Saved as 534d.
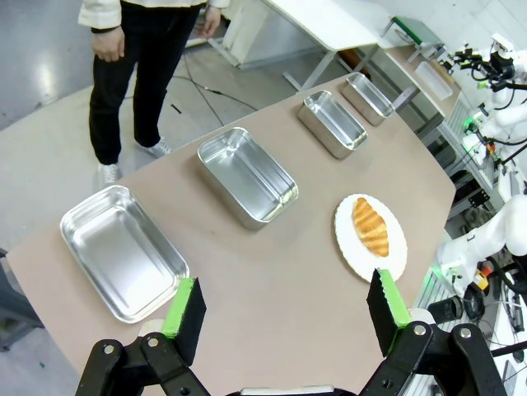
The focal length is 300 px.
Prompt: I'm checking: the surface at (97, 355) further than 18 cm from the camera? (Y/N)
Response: N

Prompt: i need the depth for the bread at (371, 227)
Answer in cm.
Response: 64.3 cm

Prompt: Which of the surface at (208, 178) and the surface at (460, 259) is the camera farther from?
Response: the surface at (460, 259)

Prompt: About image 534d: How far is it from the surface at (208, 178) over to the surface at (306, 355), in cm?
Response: 36.4 cm

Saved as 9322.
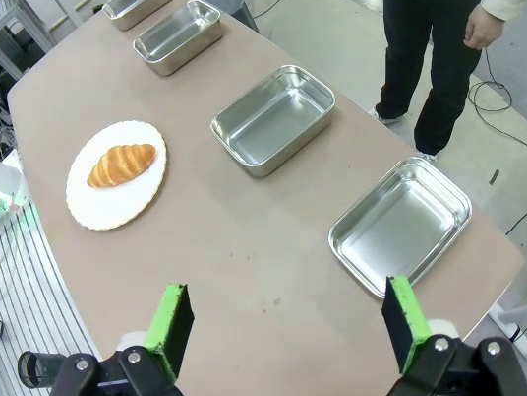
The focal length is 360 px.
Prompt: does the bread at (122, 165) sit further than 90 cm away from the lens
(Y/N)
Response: N

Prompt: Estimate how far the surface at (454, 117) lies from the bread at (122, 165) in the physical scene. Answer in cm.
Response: 111.1 cm

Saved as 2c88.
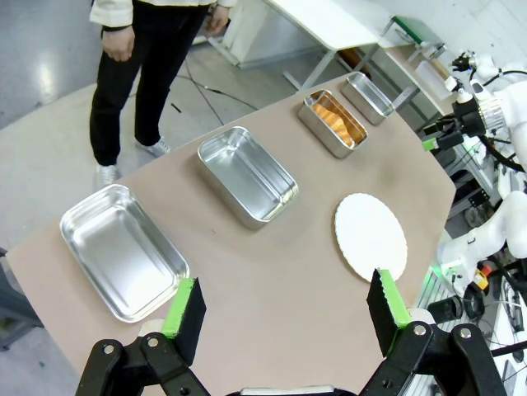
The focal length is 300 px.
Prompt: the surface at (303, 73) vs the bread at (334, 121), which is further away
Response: the surface at (303, 73)

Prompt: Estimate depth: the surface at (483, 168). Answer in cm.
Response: 151.1 cm

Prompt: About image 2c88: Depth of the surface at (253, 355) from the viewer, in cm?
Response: 44.5 cm

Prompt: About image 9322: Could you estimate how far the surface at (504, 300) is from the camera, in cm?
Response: 108.6 cm

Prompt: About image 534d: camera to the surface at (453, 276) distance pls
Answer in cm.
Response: 94.6 cm

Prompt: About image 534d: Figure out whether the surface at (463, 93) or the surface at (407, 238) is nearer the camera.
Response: the surface at (407, 238)

